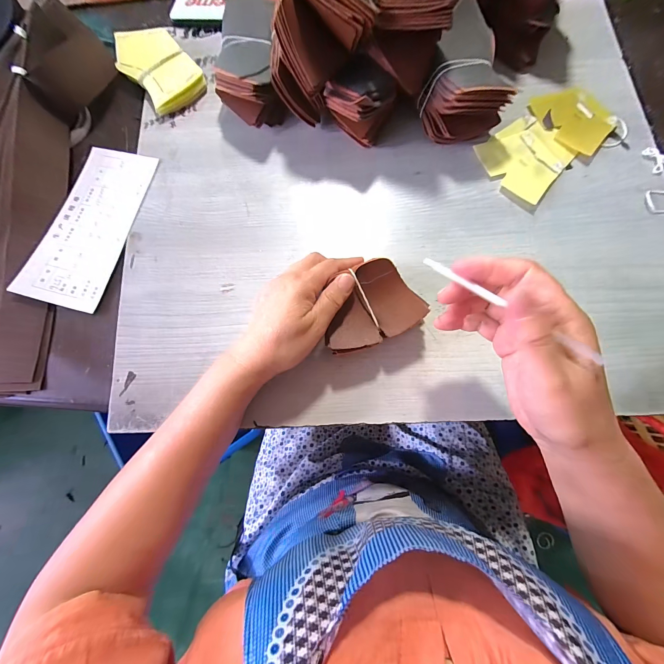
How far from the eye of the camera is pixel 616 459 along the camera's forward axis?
0.183 m

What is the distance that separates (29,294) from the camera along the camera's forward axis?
0.338m

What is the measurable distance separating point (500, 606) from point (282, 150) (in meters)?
0.473

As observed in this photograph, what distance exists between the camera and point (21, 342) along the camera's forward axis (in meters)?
0.334

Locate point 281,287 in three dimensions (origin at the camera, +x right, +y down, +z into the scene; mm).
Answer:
(-45, -39, 265)

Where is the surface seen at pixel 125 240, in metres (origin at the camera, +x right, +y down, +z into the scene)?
(-0.246, -0.109, 0.359)

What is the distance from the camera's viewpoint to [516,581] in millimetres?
207

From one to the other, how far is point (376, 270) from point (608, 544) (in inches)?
10.79

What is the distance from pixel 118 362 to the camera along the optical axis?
0.329 m

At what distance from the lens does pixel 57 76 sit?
0.373 meters

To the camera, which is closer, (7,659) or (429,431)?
(7,659)

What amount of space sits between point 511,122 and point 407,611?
507mm

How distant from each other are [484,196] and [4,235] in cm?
56.2

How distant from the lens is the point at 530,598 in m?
0.195

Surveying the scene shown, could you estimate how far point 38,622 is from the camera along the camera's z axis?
0.641ft

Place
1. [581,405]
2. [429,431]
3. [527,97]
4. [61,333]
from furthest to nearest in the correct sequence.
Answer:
[429,431] > [527,97] > [61,333] > [581,405]

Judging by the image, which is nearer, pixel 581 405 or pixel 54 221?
pixel 581 405

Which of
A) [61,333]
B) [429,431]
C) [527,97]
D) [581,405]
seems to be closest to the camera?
[581,405]

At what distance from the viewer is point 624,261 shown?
0.335m

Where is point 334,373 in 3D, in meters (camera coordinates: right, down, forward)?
(0.003, 0.043, 0.310)

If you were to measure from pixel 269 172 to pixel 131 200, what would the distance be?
17.4 centimetres

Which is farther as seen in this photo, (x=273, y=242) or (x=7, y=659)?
(x=273, y=242)

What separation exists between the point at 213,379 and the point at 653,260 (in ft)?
1.576
